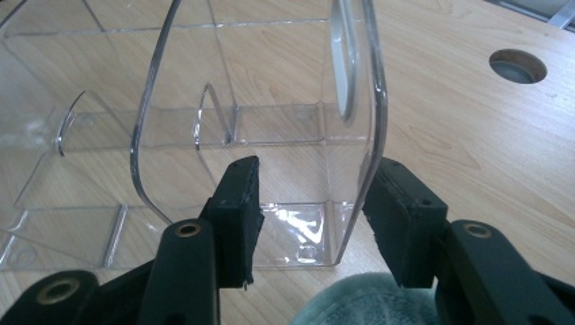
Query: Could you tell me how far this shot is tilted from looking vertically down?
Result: 32°
